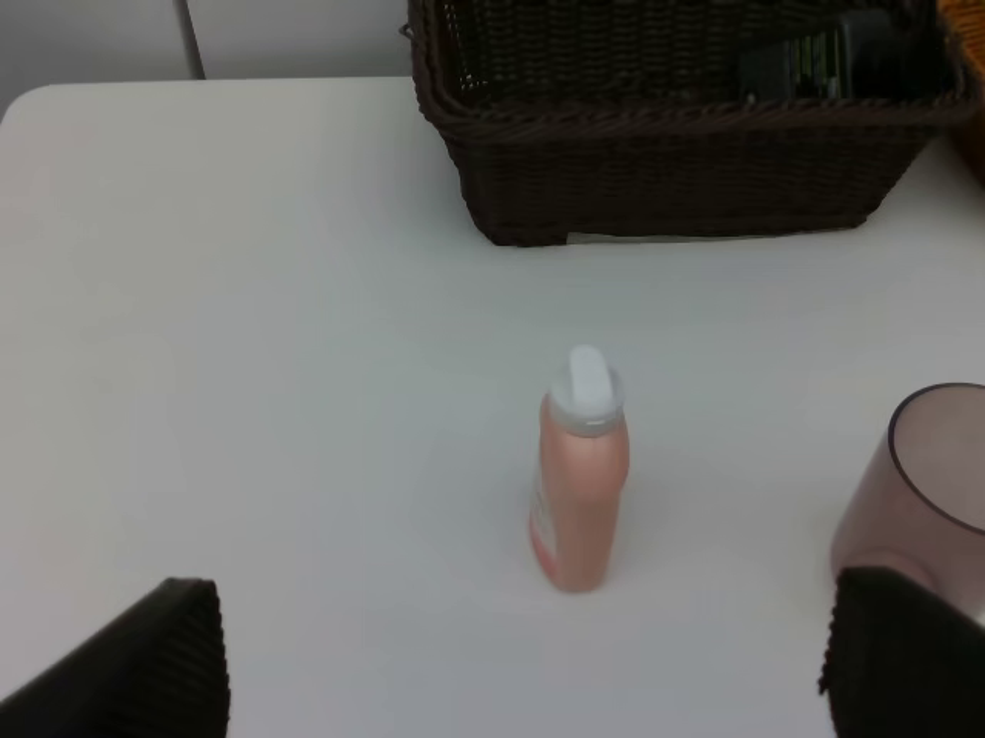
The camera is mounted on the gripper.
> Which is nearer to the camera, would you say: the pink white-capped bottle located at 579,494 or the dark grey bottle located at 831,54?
the pink white-capped bottle
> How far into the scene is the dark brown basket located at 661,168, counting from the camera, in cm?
48 cm
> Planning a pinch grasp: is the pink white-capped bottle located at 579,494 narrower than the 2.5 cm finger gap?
no
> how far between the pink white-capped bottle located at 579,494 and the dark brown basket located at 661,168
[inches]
8 in
